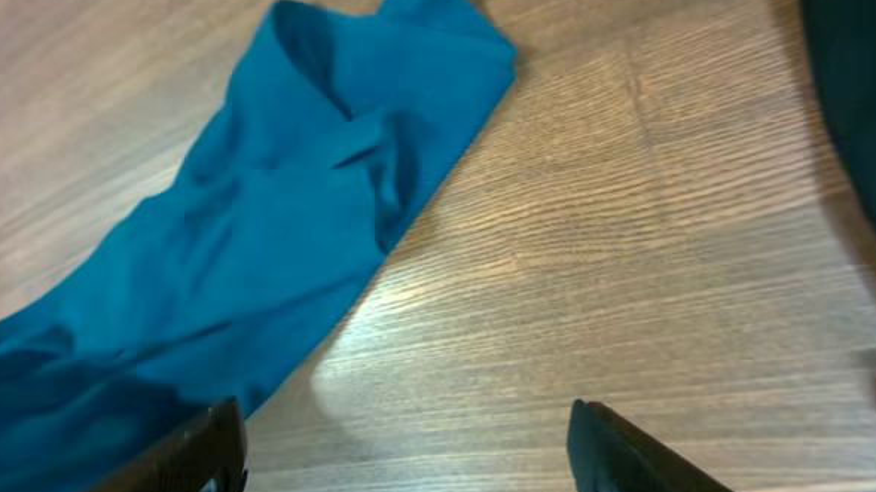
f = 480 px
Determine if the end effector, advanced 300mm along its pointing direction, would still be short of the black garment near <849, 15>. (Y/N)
N
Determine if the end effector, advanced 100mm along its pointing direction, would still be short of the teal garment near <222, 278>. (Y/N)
Y
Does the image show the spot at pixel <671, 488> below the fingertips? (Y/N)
Y.
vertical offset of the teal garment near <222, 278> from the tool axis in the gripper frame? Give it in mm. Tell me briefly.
Go 75mm down.
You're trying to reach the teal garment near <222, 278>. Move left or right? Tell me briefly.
I'd say left.
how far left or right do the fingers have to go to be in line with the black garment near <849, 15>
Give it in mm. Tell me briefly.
171mm to the right.
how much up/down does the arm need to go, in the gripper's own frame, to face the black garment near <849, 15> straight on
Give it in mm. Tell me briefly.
Should be 75mm up.
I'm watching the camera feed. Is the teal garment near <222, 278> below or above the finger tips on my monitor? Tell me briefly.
The teal garment near <222, 278> appears above the finger tips in the 2D image.
